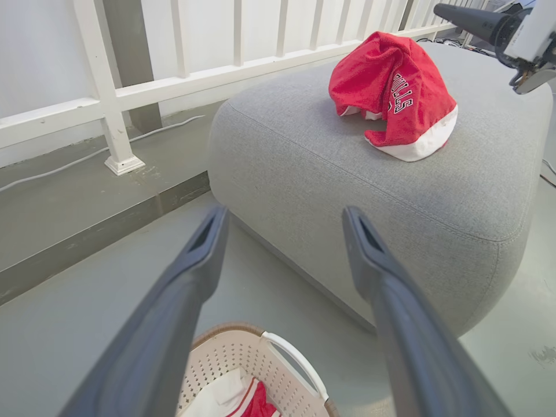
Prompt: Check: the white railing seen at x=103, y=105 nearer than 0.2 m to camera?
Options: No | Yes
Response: No

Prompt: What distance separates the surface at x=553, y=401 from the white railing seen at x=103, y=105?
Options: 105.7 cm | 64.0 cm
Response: 105.7 cm

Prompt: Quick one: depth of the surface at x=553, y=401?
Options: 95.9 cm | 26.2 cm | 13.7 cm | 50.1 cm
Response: 50.1 cm

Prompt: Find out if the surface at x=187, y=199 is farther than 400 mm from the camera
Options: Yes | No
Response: Yes

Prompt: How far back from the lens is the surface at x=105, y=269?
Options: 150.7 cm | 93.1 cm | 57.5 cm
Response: 57.5 cm

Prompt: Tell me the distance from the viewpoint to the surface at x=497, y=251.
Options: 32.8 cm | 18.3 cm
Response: 32.8 cm

